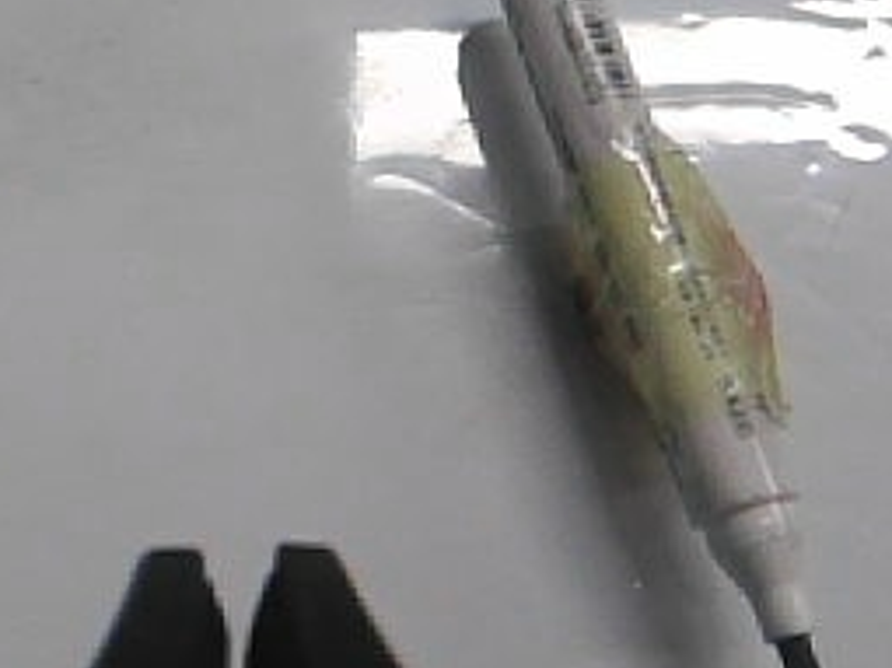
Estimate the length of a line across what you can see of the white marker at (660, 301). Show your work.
Real size: about 2.8 cm
Edge pixels: (599, 332), (749, 257)
Apparent size = sqrt((749 - 599)^2 + (332 - 257)^2) = 168 px
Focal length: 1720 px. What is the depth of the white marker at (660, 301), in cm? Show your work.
Depth = focal length * real size / apparent size = 1720 * 2.8 / 168 = 28.7 cm
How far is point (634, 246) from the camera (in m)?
0.265
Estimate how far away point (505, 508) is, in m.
0.274
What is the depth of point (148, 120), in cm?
30.2
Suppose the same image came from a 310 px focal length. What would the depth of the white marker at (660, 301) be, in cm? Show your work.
Depth = focal length * real size / apparent size = 310 * 2.8 / 168 = 5.2 cm
